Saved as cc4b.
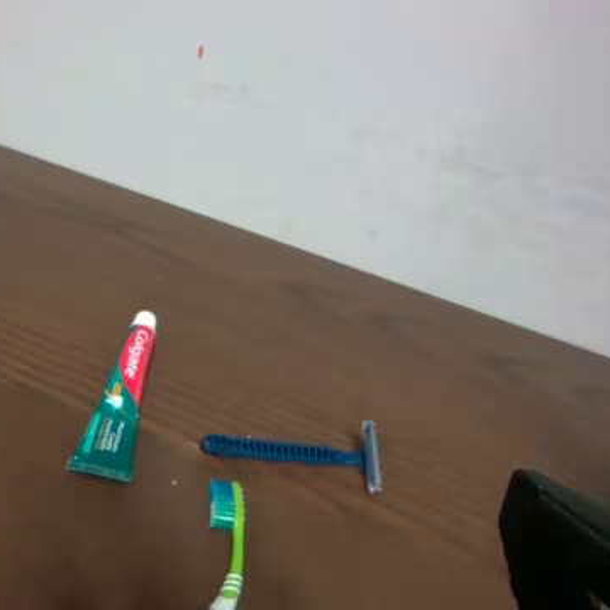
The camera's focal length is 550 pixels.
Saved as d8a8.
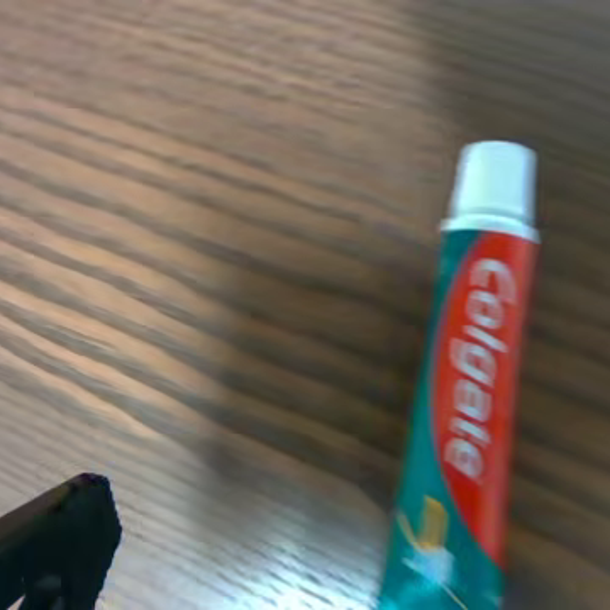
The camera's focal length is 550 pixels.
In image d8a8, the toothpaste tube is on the right.
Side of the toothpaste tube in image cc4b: left.
